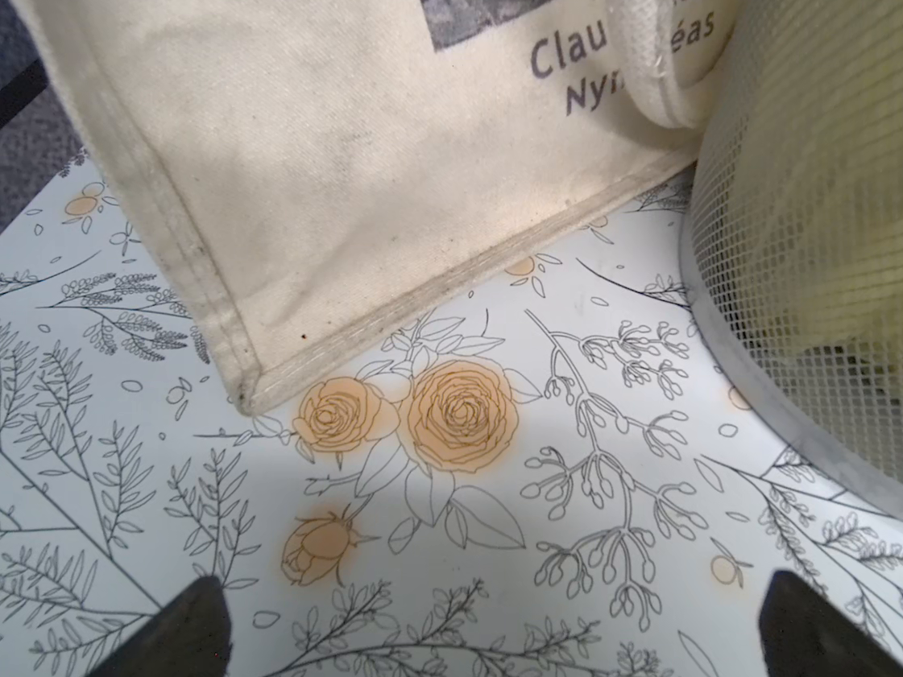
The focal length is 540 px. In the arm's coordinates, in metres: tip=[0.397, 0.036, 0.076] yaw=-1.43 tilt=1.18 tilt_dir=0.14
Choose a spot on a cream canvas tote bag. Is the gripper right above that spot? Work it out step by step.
Cream canvas tote bag: at (293, 101)
Spot straight below the gripper: (489, 659)
Error right in the picture ≈ -0.054 m
Error up in the picture ≈ 0.111 m
Picture right, in the arm's axes = (cos(yaw), sin(yaw)) = (cos(-1.43), sin(-1.43)) = (0.140, -0.990)
Picture up, in the arm's axes = (-sin(yaw), cos(yaw)) = (0.990, 0.140)
Move = error right * picture right + error up * picture up = -0.054 * (0.140, -0.990) + 0.111 * (0.990, 0.140) = (0.102, 0.069) m
New position = tip + move = (0.397, 0.036) + (0.102, 0.069) = (0.499, 0.105) m
Length of the move = sqrt(0.102^2 + 0.069^2) = 0.123 m
Lined up (within 0.02 m)? 0.123 >= 0.02, so no
